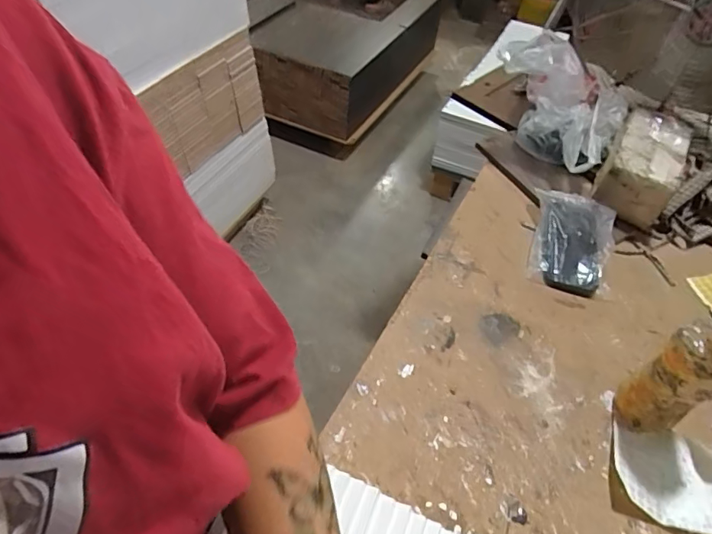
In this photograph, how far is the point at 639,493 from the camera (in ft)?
1.838

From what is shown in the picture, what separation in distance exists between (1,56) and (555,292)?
29.07 inches

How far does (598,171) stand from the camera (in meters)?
0.923

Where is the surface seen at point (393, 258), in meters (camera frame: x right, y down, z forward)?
(0.153, -0.036, 2.018)

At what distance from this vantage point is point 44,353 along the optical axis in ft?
0.461

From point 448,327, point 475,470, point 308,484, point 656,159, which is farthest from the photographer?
point 656,159

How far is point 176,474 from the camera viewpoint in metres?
0.180

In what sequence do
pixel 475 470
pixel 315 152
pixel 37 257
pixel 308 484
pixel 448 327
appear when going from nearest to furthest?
pixel 37 257
pixel 308 484
pixel 475 470
pixel 448 327
pixel 315 152

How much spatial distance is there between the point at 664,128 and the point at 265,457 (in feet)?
3.363

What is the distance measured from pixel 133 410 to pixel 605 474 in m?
0.588

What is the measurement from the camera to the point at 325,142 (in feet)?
8.196

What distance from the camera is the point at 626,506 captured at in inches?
21.82

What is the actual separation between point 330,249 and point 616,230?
1.327 m

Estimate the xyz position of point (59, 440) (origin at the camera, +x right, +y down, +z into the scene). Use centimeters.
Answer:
(-8.7, 5.1, 14.4)

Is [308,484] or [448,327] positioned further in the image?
[448,327]

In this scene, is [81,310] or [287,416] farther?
[287,416]

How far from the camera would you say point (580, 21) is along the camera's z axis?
105.9 centimetres

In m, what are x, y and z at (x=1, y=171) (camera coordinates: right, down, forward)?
(-0.100, -0.027, 0.138)

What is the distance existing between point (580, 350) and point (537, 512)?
244mm

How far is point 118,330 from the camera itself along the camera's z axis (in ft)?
0.519

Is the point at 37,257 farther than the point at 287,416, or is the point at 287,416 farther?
the point at 287,416

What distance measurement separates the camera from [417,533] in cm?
38.9

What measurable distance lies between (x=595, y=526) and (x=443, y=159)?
1847 millimetres
